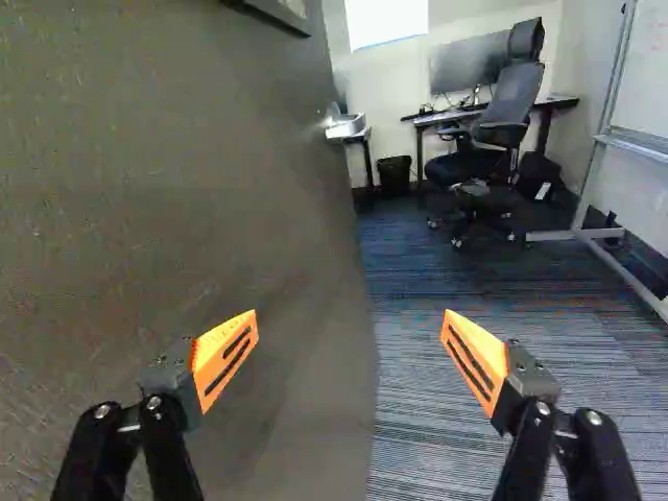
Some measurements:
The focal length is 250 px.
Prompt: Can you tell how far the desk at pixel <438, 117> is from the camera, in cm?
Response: 223.8 centimetres from the camera.

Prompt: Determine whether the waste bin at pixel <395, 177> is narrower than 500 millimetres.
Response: yes

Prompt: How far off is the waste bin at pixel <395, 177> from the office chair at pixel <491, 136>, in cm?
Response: ~120.3 centimetres

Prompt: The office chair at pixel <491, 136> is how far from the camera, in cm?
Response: I'd say 157.5 centimetres.

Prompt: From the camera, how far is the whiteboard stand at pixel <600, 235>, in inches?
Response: 59.0 inches.

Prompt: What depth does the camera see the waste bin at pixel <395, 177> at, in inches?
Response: Close to 106.8 inches.

